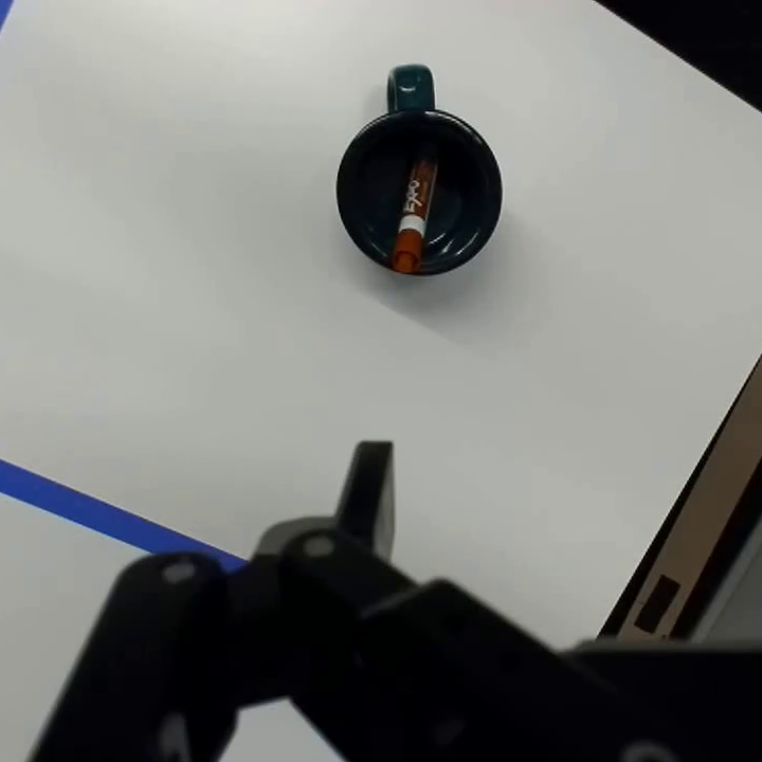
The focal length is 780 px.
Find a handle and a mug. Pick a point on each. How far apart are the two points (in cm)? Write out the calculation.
Handle: pixel (411, 89), depth ≈ 48.5 cm
Mug: pixel (358, 191), depth ≈ 50.4 cm
Difference across the image ≈ 6.9 cm
Depth difference = 50.4 − 48.5 = 1.9 cm
Straight-line distance = √(difference across the image² + depth difference²) = √(6.9² + 1.9²) = 7.2 cm
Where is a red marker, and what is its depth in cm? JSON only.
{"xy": [415, 206], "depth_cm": 50.0}
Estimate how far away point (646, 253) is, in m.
0.615
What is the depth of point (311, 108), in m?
0.552
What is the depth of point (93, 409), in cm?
57.0
